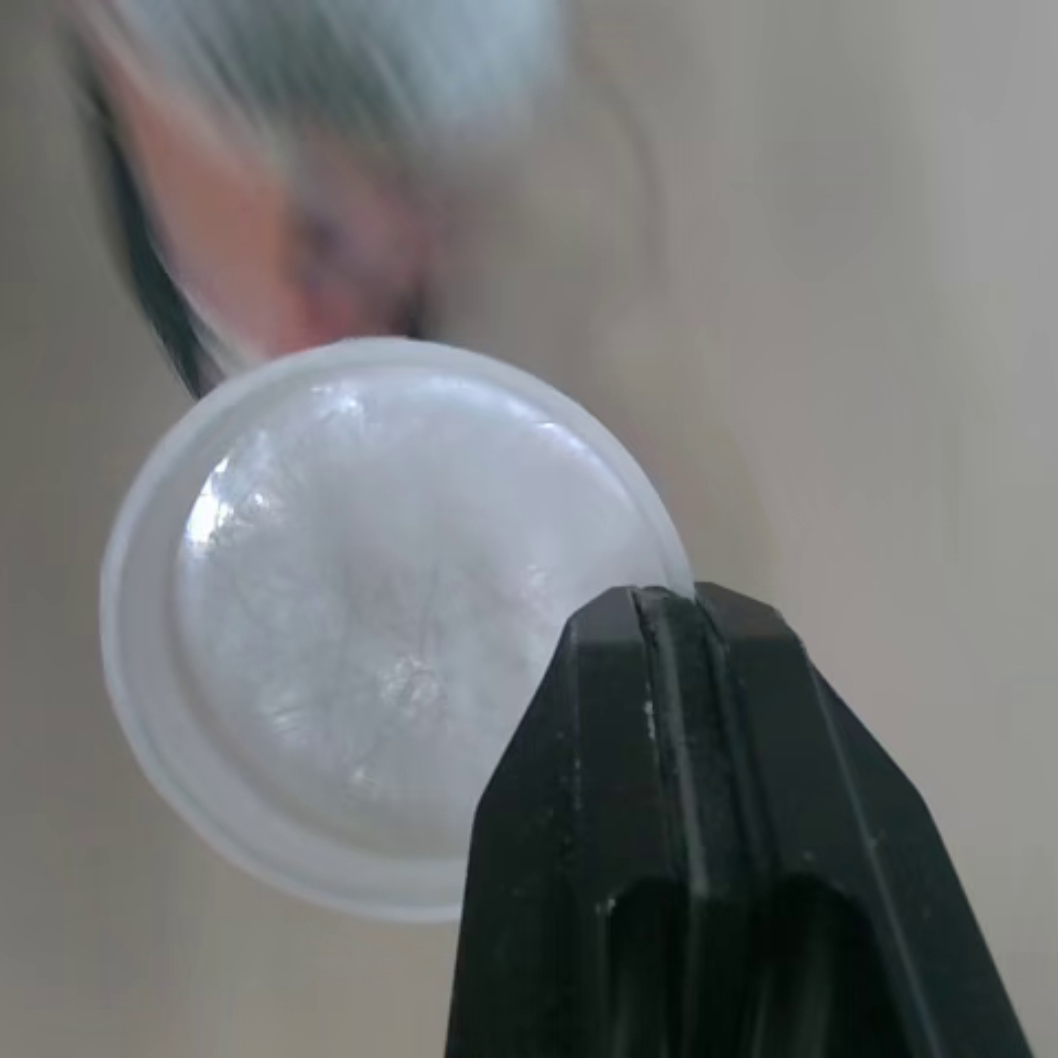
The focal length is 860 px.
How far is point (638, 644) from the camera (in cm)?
7.5
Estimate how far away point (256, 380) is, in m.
0.11
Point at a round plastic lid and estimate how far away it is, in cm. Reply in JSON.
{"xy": [360, 545], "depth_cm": 11.6}
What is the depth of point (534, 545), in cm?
11.6
